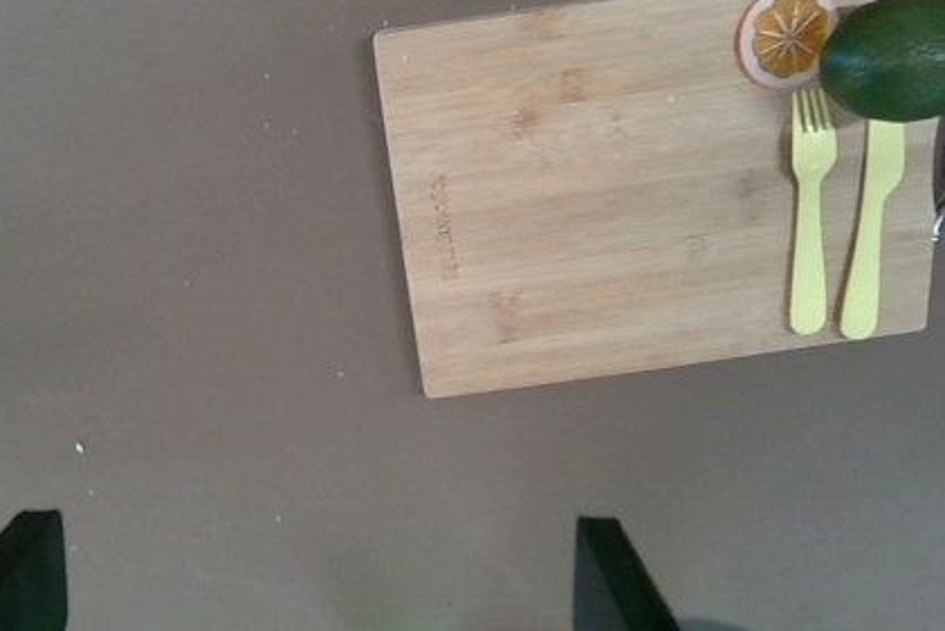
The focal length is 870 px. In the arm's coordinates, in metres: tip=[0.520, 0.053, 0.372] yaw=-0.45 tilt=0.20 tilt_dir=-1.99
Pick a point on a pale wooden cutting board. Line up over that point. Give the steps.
Pale wooden cutting board: at (607, 196)
Where the gripper would land: (356, 125)
Offset right in the picture ≈ 0.151 m
Offset up in the picture ≈ -0.043 m
Picture right, in the arm's axes = (cos(yaw), sin(yaw)) = (cos(-0.45), sin(-0.45)) = (0.900, -0.435)
Picture up, in the arm's axes = (-sin(yaw), cos(yaw)) = (0.435, 0.900)
Move = offset right × picture right + offset up × picture up = 0.151 × (0.900, -0.435) + (-0.043) × (0.435, 0.900) = (0.117, -0.104) m
New position = tip + move = (0.520, 0.053) + (0.117, -0.104) = (0.637, -0.051) m
Distance to move = √(0.117² + (-0.104)²) = 0.157 m
Lined up before moving (within 0.02 m)? 0.157 ≥ 0.02, so no
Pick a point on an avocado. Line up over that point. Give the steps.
Avocado: at (912, 55)
Where the gripper would land: (356, 125)
Offset right in the picture ≈ 0.284 m
Offset up in the picture ≈ 0.049 m
Picture right, in the arm's axes = (cos(yaw), sin(yaw)) = (cos(-0.45), sin(-0.45)) = (0.900, -0.435)
Picture up, in the arm's axes = (-sin(yaw), cos(yaw)) = (0.435, 0.900)
Move = offset right × picture right + offset up × picture up = 0.284 × (0.900, -0.435) + 0.049 × (0.435, 0.900) = (0.277, -0.079) m
New position = tip + move = (0.520, 0.053) + (0.277, -0.079) = (0.797, -0.026) m
Distance to move = √(0.277² + (-0.079)²) = 0.288 m
Lined up before moving (within 0.02 m)? 0.288 ≥ 0.02, so no
